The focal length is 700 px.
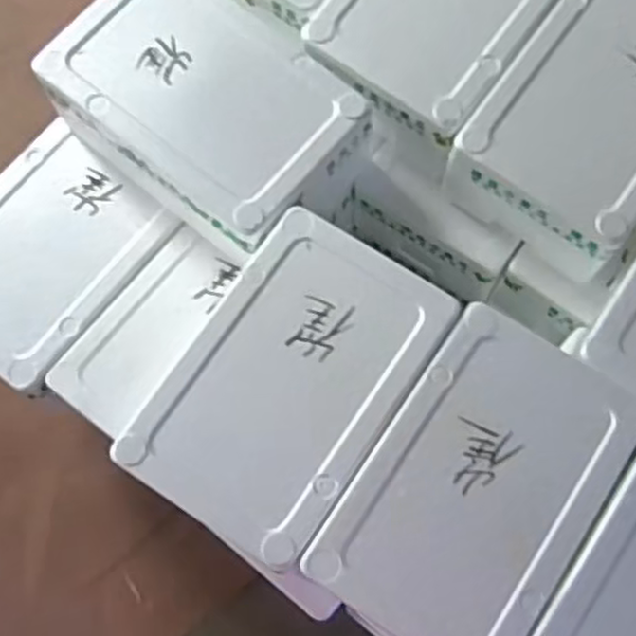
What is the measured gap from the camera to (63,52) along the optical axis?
3.585 ft

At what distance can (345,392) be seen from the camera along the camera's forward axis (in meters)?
0.90

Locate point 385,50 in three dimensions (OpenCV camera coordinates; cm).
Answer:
(10.1, -37.5, 108.3)

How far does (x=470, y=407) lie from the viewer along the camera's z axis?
34.87 inches

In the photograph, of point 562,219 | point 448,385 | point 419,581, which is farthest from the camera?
point 562,219

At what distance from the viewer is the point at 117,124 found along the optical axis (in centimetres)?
106.4

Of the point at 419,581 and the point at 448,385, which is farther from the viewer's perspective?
the point at 448,385

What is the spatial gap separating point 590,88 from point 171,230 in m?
0.65

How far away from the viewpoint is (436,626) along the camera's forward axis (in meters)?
0.79

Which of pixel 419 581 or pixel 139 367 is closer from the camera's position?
pixel 419 581

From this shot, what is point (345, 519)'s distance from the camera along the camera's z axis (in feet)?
2.74

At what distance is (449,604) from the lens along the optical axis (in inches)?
31.51

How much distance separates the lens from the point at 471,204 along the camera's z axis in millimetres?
1121

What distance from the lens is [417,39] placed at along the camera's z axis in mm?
1088

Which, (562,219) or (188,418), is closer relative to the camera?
(188,418)

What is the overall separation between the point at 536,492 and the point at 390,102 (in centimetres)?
58.9

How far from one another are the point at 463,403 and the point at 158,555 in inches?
30.47

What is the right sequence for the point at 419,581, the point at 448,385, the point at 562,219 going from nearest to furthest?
the point at 419,581 < the point at 448,385 < the point at 562,219

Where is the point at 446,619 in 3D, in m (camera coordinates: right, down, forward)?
(0.155, 0.362, 0.794)

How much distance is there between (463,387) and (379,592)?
28.0cm

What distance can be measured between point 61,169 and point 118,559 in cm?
73.5

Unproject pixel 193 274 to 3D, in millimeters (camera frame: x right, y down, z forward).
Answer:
(-188, -59, 1117)

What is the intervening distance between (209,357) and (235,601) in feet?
2.13
